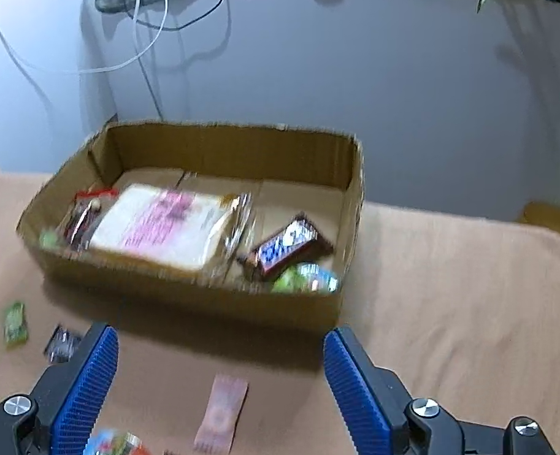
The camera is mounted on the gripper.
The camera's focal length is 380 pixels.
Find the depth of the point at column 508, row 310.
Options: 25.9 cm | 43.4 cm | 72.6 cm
25.9 cm
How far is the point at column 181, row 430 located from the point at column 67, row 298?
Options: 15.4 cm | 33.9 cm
15.4 cm
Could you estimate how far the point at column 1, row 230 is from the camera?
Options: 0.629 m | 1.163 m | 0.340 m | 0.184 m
0.340 m
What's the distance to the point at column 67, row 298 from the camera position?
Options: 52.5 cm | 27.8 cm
27.8 cm
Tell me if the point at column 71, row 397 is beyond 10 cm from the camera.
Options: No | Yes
No
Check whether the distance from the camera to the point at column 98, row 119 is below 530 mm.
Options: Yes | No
No
